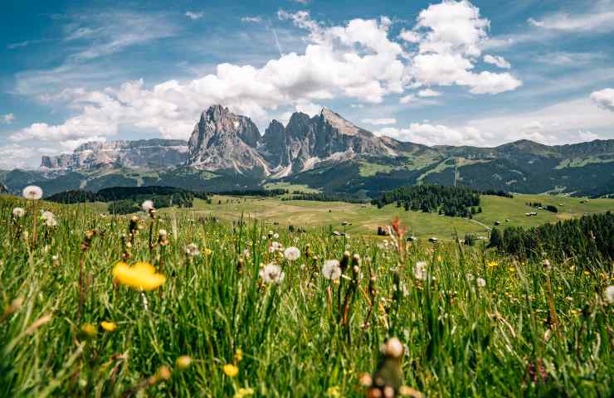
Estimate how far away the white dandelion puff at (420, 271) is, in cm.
484.4
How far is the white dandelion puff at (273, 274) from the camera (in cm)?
360.9
